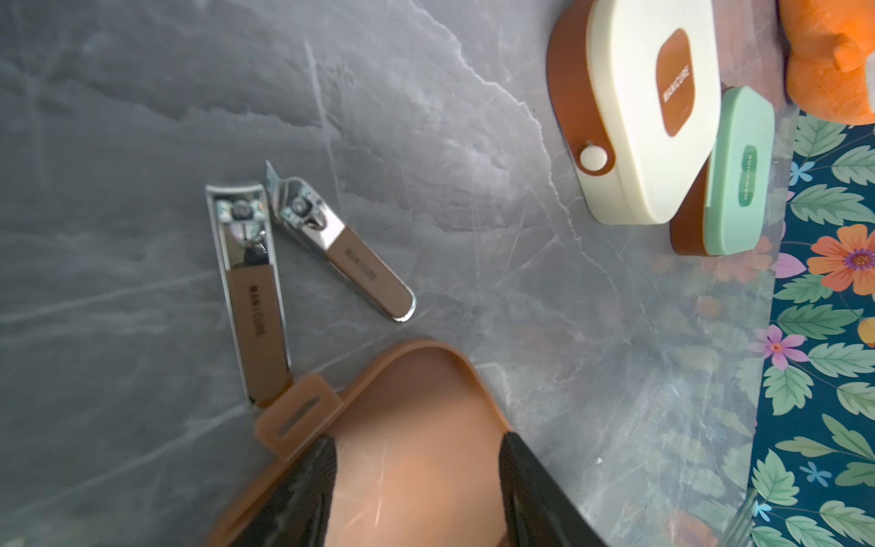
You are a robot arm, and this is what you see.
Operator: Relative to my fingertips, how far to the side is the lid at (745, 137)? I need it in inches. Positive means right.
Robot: 8.7
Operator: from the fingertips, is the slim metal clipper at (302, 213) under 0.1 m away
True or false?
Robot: true
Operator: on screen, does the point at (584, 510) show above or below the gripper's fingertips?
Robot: below
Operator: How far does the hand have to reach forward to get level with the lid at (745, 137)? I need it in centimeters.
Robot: 16.3
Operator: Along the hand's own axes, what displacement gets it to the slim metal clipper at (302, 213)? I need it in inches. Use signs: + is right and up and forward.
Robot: (-1.3, 2.6, 0.7)
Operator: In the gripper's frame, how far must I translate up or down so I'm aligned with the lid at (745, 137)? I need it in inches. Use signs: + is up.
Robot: 2.9
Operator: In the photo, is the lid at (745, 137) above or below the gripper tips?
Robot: above
